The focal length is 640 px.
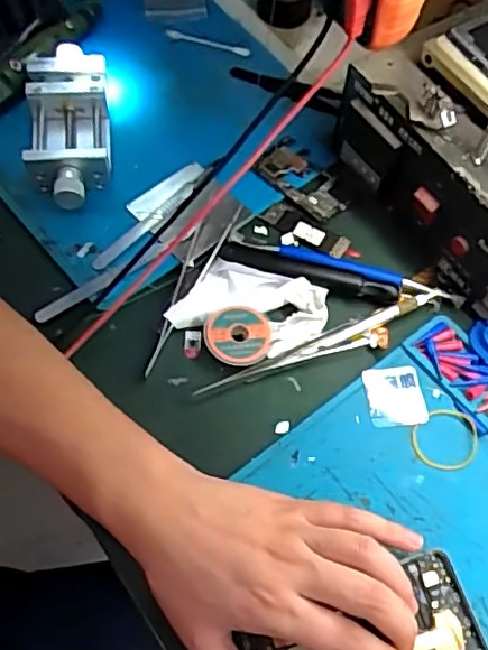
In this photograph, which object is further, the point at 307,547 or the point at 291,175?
the point at 291,175

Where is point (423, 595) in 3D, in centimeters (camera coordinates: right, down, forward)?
(10.3, 15.5, 35.0)

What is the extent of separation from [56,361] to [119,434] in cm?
6.3

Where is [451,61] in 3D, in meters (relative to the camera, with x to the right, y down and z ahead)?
(0.131, -0.164, 0.425)

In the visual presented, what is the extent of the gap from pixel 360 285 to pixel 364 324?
0.096 ft

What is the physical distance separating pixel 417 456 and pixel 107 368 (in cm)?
20.7

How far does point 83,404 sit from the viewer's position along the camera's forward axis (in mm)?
361

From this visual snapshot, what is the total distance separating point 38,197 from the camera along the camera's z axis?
0.485m

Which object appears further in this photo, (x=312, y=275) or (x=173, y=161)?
(x=173, y=161)

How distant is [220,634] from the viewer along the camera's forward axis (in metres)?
0.319

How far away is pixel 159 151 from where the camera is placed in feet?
1.687

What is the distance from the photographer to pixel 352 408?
1.350ft

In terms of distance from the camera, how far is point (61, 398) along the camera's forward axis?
1.176 feet

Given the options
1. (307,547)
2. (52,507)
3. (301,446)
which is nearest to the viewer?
(307,547)

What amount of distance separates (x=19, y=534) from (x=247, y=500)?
2.927ft

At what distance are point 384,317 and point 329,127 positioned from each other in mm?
179

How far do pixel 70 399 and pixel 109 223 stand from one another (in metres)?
0.164

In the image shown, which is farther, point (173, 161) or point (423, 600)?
point (173, 161)

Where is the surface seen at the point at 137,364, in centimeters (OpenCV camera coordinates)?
(-7.0, 2.7, 42.7)

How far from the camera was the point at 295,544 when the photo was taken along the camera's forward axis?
32.4cm

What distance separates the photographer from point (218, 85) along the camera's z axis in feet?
1.810

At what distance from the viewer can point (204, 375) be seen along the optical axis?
42.2 cm

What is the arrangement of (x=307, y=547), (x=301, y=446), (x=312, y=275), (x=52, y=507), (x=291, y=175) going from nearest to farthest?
(x=307, y=547) → (x=301, y=446) → (x=312, y=275) → (x=291, y=175) → (x=52, y=507)
